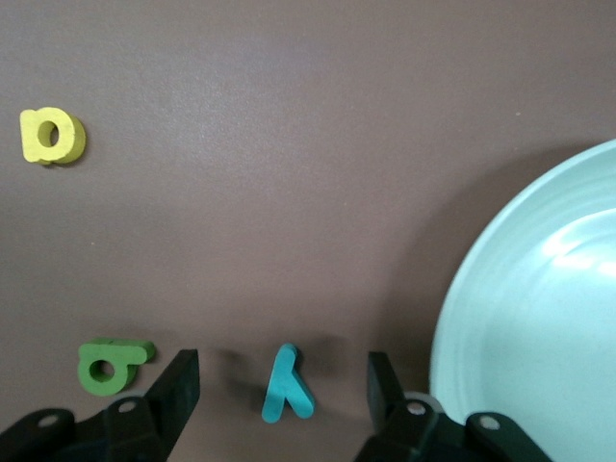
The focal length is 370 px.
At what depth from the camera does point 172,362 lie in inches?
5.56

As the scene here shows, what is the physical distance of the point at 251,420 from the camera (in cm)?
17.4

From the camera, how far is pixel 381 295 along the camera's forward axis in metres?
0.170

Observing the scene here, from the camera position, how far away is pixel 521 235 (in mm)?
152

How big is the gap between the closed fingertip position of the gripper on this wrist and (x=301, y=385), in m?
0.013

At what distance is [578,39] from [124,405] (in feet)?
0.755

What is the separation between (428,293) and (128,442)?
0.127m

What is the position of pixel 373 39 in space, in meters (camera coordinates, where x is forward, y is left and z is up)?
(0.169, -0.029, 0.088)

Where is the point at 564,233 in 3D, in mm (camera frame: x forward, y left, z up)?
(158, -109, 0)

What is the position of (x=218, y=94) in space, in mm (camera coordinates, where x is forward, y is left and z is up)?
(172, 42, 64)

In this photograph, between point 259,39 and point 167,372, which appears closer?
point 167,372

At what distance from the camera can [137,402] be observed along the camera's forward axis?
0.376 ft

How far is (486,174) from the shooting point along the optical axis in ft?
0.547

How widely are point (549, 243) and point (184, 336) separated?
6.63 inches

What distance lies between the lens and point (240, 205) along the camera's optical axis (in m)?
0.173

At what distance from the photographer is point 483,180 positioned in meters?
0.167

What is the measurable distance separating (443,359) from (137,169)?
15.9cm

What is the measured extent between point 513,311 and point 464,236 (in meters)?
0.038

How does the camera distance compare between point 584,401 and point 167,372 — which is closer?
point 167,372

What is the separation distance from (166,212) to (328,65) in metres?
0.101

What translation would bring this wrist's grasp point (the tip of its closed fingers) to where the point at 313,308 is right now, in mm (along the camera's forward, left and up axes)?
(8, -12, 25)

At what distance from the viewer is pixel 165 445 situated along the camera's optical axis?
11.8cm

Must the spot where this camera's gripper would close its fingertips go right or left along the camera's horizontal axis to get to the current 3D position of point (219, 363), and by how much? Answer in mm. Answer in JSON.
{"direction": "left", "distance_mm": 32}

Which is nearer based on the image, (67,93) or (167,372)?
(167,372)

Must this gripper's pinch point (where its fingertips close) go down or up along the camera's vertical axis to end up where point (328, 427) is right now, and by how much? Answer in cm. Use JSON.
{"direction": "down", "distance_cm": 3.1}
